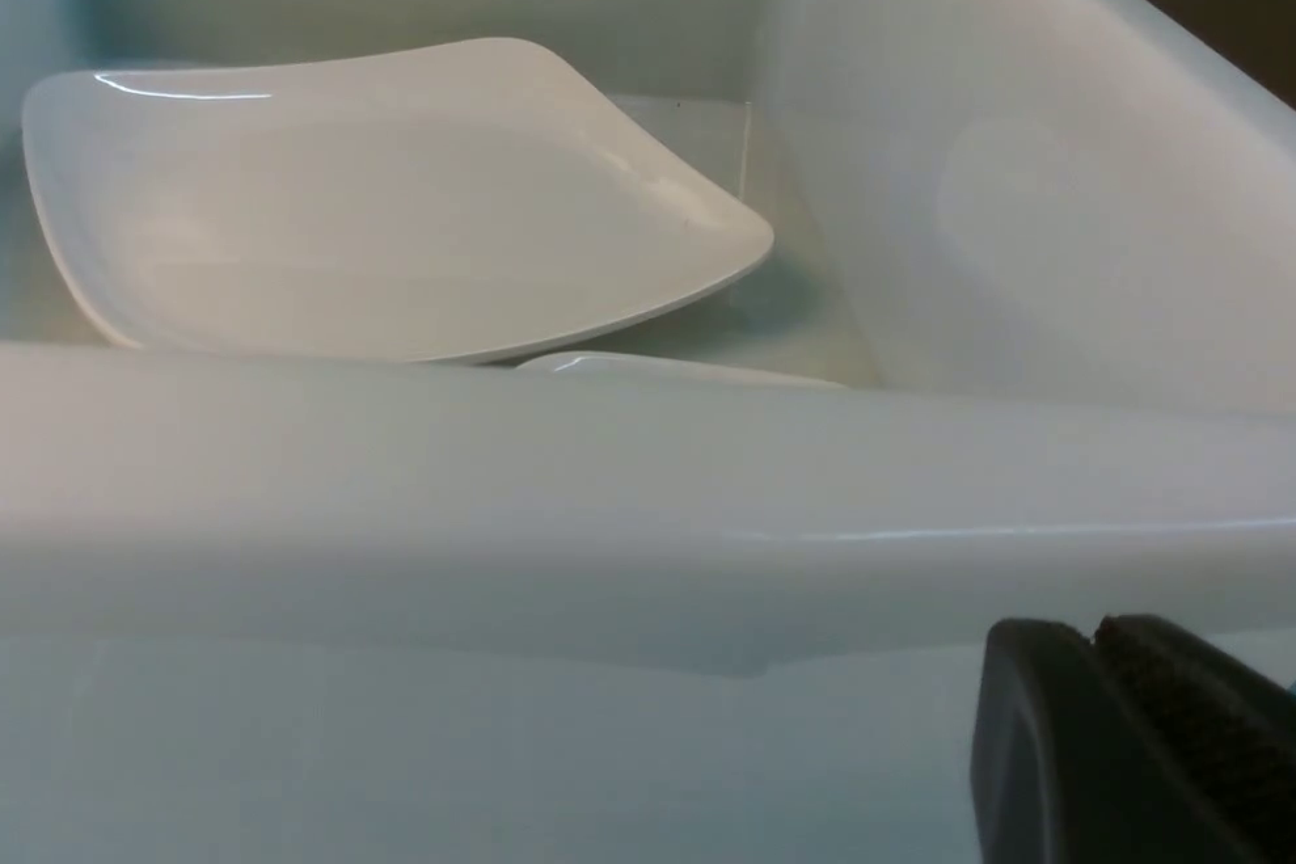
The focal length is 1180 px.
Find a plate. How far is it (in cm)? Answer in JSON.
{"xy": [410, 206], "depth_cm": 46.6}
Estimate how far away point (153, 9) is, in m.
0.57
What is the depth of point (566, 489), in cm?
11.9
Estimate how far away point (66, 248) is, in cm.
40.4
